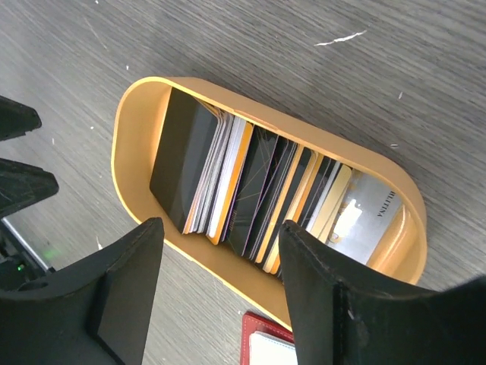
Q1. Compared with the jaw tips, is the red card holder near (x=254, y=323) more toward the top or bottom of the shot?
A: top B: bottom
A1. B: bottom

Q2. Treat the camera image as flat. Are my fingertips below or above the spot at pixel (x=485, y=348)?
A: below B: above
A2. B: above

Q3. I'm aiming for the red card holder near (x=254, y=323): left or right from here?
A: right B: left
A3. A: right

